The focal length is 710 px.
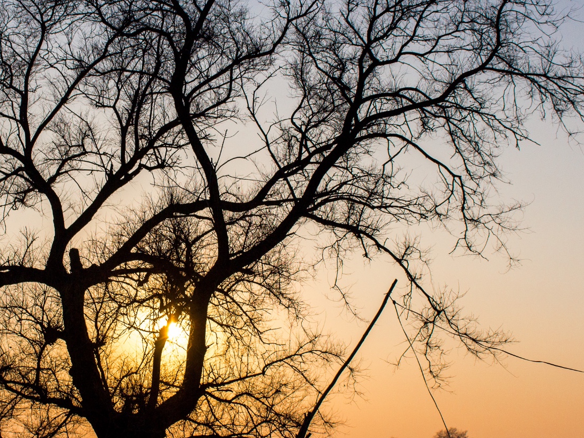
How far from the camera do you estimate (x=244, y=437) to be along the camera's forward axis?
11.0 m

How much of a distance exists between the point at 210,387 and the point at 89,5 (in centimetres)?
620

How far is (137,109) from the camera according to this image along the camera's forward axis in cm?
1114

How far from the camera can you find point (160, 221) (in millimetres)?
11116

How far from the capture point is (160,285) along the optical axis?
11004 millimetres

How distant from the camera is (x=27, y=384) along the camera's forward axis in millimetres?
10522

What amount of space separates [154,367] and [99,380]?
853mm

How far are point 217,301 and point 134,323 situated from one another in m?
1.37

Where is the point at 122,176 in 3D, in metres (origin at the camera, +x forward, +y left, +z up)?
(11.35, 2.76, 0.70)

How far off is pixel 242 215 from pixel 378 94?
2.75 metres

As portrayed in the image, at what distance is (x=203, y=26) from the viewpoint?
11070 millimetres

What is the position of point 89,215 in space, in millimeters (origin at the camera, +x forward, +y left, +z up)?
(10860, 3175, 53)

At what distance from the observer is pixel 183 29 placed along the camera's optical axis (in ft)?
36.2

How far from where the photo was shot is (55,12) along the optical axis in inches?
426

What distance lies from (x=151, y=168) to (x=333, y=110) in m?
3.07

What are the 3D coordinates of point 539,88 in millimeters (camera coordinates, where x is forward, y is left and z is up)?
(10971, -3568, 1905)

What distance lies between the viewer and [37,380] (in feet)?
34.9

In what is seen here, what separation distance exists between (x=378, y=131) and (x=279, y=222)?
203 centimetres
